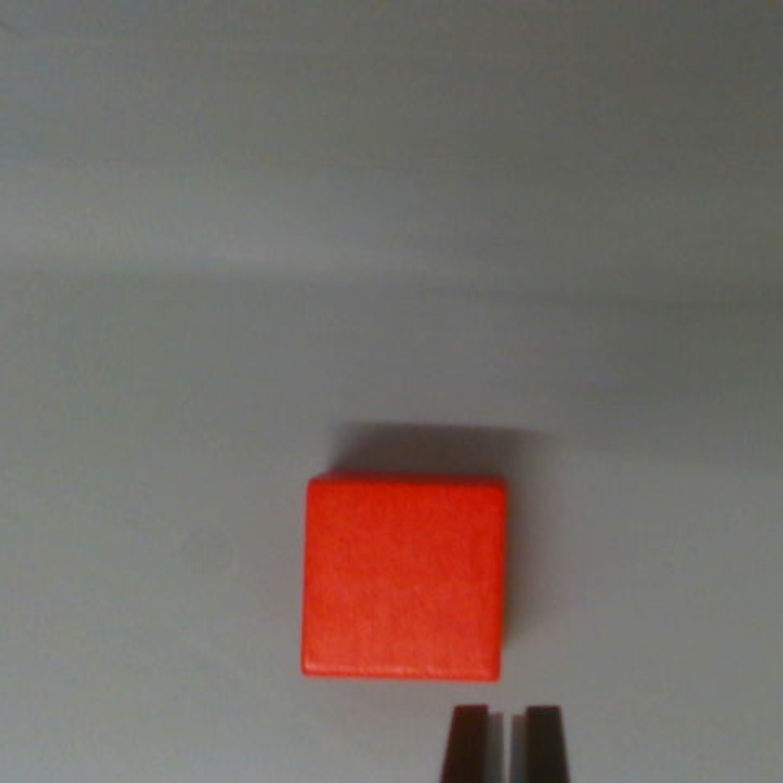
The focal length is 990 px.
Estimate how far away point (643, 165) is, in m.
0.242
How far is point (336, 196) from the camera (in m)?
0.244
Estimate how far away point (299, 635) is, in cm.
24.8
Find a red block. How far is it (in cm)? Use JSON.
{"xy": [403, 550], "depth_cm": 22.5}
